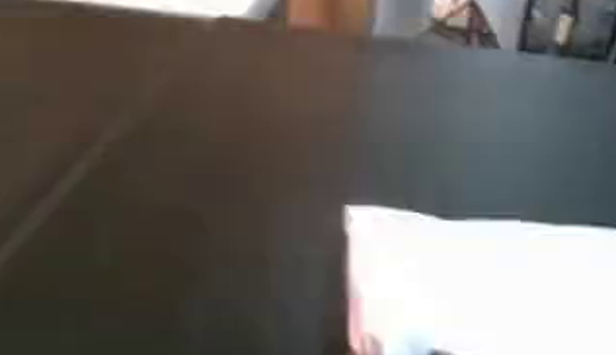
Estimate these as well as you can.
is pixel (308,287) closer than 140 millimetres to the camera No
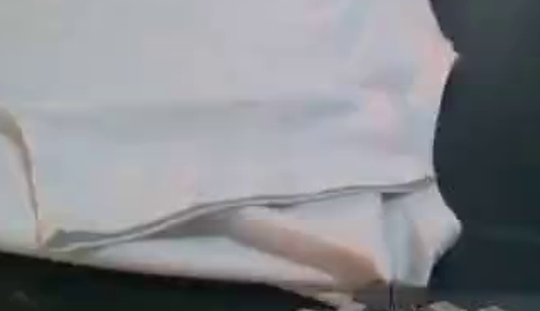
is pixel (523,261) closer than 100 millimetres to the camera No
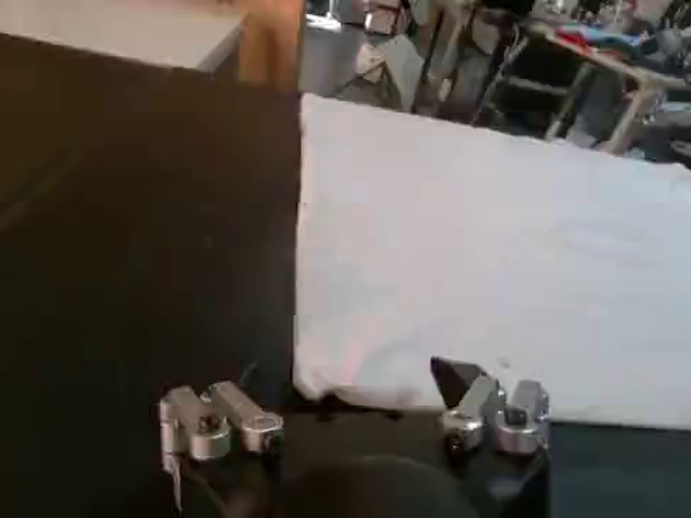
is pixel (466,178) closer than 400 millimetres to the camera No
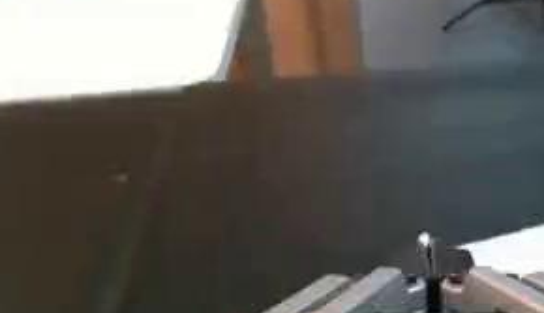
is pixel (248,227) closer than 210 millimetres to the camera No
